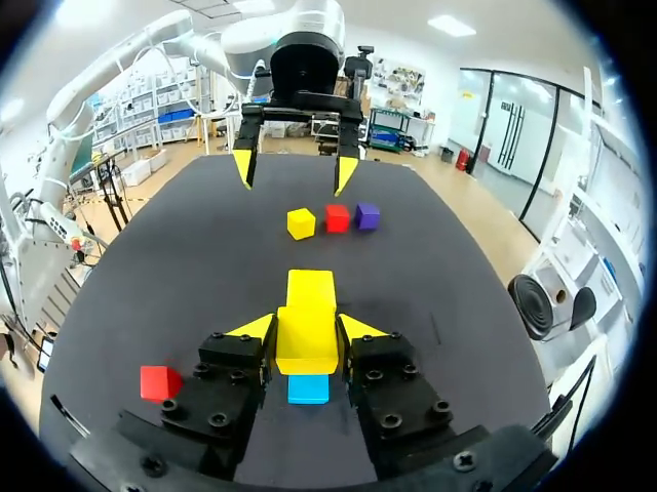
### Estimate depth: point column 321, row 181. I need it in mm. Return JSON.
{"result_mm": 461}

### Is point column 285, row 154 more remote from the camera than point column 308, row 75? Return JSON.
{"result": true}

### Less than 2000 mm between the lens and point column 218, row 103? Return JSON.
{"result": false}

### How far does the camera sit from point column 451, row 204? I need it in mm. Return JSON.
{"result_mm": 2207}

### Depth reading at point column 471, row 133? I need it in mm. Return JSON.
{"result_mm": 3182}

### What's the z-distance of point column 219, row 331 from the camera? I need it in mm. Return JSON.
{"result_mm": 187}

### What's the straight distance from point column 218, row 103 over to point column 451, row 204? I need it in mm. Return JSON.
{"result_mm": 4266}

